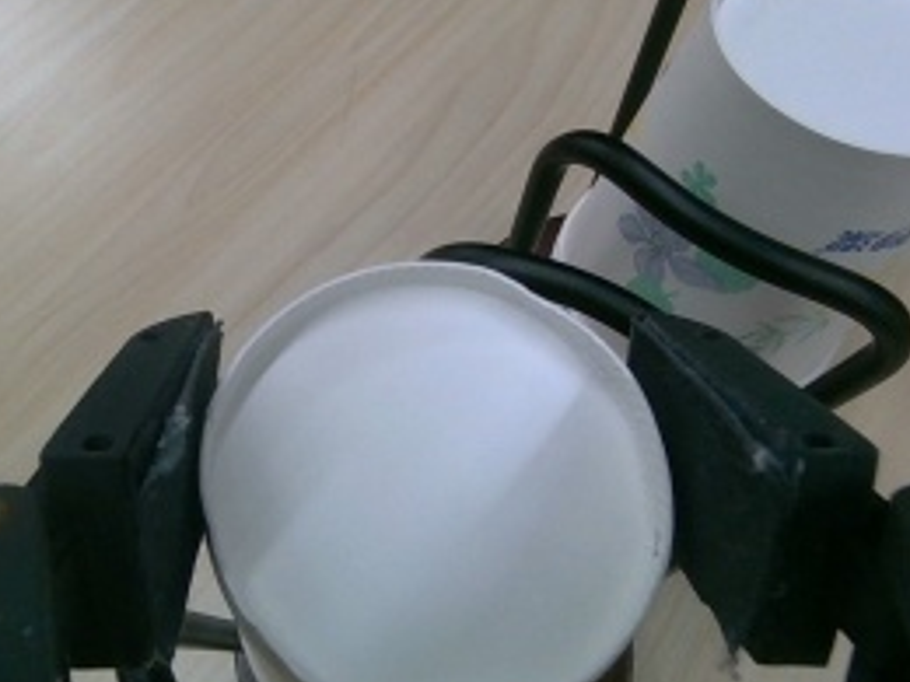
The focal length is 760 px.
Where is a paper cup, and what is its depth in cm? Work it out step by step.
Position in the image: (435, 477)
Endpoints: (205, 506), (667, 492)
Apparent size = √((667 - 205)² + (506 - 492)²) = 462 px
Actual size ≈ 4.9 cm
Depth = focal length × actual size / apparent size = 760 × 4.9 / 462 = 8.1 cm
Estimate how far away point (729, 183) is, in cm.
13.2
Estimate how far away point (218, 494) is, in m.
0.082
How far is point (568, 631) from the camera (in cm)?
7.4
